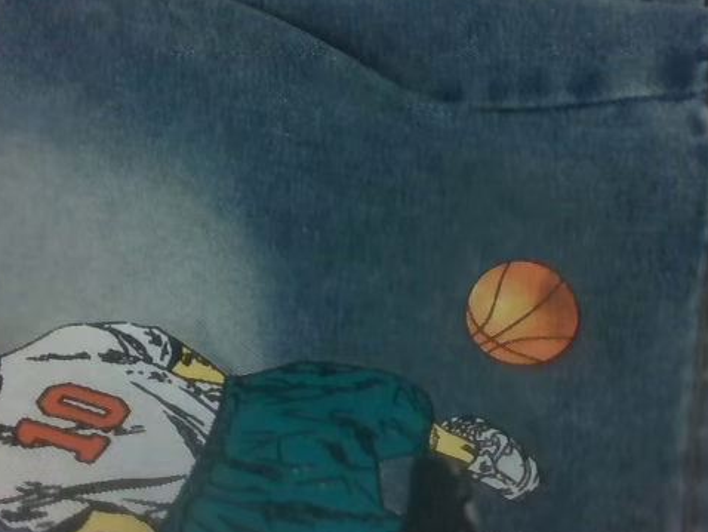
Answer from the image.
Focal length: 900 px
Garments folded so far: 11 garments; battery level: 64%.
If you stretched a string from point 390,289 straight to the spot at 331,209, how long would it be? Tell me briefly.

Just about 1.0 inches.

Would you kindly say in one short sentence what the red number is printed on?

The red number is on the figure's white jersey.

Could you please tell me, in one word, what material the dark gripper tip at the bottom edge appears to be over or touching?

Denim

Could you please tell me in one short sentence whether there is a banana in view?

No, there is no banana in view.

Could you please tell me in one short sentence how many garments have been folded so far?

So far, 11 garments have been folded.

